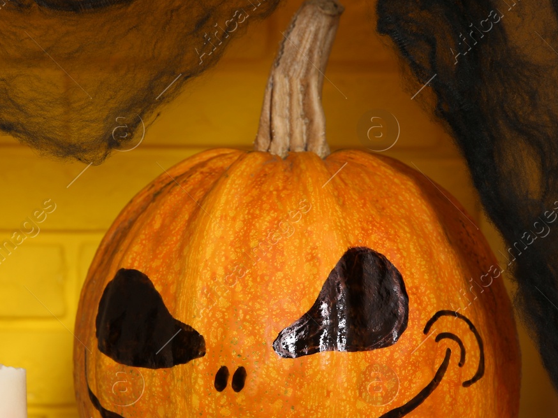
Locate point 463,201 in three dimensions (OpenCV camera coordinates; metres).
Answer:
(0.25, -0.01, 1.05)

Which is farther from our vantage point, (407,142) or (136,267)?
(407,142)

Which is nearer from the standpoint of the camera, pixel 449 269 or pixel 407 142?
pixel 449 269

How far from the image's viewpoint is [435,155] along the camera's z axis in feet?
3.38

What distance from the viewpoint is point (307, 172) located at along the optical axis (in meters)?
0.68

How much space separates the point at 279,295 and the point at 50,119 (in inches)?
9.8

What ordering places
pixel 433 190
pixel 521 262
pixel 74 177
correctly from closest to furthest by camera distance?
pixel 521 262
pixel 433 190
pixel 74 177

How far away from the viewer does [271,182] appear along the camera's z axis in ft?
2.20

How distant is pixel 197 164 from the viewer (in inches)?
29.2

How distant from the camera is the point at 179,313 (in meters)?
0.62

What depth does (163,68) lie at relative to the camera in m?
0.67

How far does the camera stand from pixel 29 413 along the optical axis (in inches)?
39.4

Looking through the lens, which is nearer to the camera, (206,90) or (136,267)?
(136,267)

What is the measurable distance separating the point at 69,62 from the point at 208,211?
0.58 feet

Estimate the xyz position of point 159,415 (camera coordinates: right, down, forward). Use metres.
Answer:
(-0.10, 0.17, 0.61)

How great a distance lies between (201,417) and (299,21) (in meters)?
0.38

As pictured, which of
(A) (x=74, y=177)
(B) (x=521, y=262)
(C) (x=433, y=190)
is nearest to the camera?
(B) (x=521, y=262)

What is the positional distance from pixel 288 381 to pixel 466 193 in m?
0.53

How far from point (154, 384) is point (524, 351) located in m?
0.50

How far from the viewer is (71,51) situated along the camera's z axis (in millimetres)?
669

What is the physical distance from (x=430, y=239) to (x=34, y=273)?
560mm

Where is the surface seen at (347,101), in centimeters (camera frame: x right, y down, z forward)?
(9, -14, 102)

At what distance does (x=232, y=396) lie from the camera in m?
0.59
